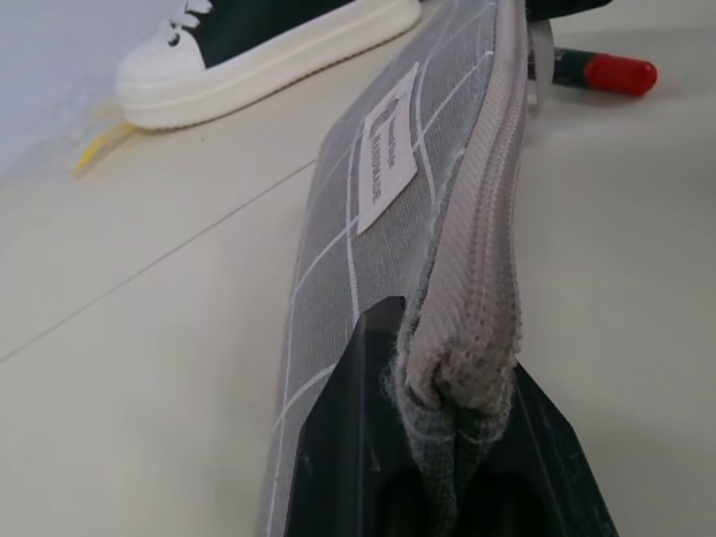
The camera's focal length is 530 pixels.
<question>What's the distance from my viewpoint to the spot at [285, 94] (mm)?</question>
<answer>407</answer>
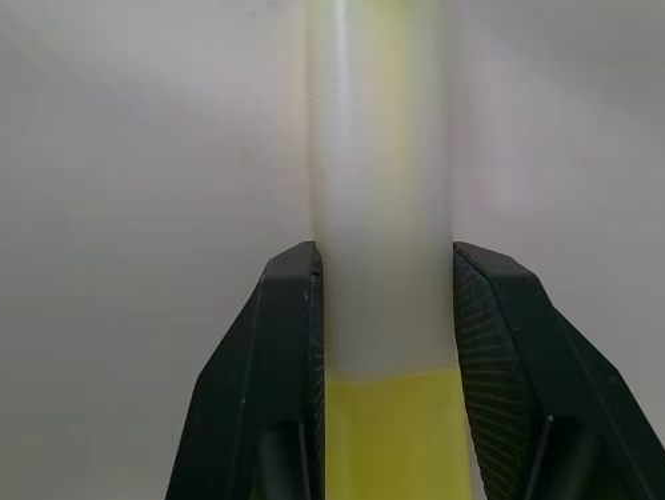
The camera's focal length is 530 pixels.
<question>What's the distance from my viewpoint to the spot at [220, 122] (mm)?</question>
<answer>98</answer>
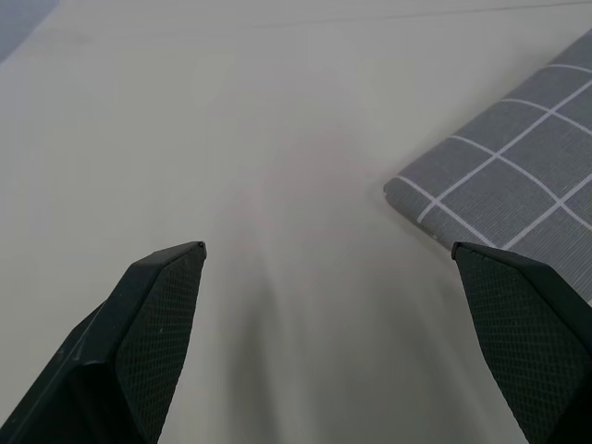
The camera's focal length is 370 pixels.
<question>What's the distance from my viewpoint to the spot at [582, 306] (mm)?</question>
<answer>63</answer>
